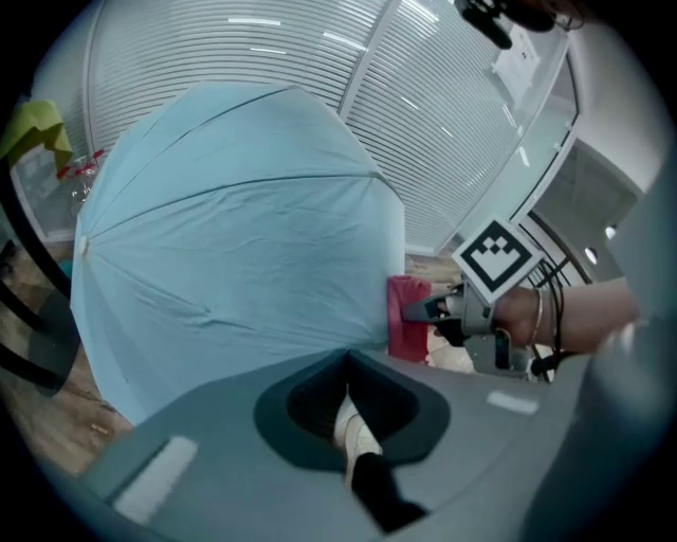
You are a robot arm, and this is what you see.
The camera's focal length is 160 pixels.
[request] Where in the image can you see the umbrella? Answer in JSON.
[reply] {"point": [234, 255]}
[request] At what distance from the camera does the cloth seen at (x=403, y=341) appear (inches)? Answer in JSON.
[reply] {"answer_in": 8.7}
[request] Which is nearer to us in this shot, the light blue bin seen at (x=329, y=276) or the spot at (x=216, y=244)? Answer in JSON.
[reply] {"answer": null}
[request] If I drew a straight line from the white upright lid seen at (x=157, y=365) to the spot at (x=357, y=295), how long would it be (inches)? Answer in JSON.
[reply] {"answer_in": null}
